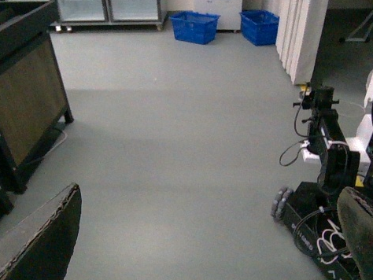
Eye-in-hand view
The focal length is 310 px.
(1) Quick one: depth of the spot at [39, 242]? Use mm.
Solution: 76 millimeters
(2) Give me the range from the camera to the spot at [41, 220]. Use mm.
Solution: 80 millimeters
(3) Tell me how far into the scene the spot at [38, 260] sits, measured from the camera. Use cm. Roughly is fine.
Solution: 8 centimeters
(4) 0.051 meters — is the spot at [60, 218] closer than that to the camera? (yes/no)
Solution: no
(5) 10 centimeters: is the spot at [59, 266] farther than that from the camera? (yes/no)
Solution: no
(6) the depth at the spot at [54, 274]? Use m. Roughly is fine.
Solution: 0.08 meters
